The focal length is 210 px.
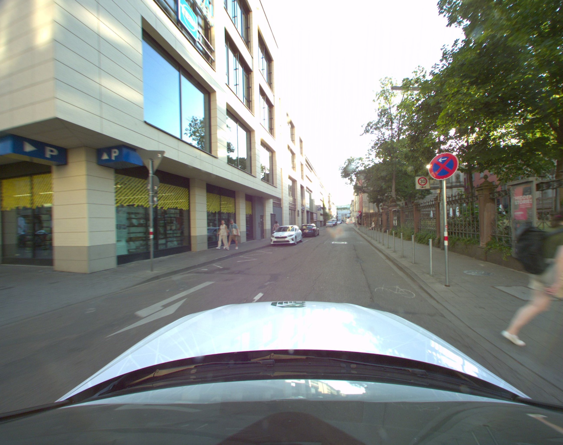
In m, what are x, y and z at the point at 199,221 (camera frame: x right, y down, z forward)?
(-4.61, -0.01, 11.26)

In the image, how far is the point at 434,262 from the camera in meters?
6.81

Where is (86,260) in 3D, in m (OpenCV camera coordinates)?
(-6.07, 1.18, 6.42)

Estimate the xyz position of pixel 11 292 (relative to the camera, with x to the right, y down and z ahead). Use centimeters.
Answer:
(-619, 158, 476)

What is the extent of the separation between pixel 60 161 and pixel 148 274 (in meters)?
4.33

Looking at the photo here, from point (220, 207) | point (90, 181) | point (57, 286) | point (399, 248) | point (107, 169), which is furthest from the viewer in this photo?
point (220, 207)

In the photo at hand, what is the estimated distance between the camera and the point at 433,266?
20.6ft

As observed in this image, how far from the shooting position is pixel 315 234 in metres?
23.6

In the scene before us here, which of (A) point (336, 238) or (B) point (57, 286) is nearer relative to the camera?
(B) point (57, 286)

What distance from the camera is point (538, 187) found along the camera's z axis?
5037 mm

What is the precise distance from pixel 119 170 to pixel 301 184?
104 feet

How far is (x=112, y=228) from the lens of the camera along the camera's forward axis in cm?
703

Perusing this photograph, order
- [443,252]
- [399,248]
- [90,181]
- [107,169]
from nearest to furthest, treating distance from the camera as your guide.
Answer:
1. [90,181]
2. [107,169]
3. [443,252]
4. [399,248]

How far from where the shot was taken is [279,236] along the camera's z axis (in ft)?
47.9

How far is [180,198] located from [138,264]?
386cm

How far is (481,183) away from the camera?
272 inches

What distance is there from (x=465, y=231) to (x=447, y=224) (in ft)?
6.52

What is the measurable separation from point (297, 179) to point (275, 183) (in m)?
15.1

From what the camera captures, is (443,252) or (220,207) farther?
(220,207)

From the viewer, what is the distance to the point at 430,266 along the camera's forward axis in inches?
254

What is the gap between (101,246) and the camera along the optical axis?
6720 millimetres

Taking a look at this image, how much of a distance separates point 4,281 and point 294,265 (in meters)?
8.17

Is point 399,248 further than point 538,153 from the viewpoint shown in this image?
Yes
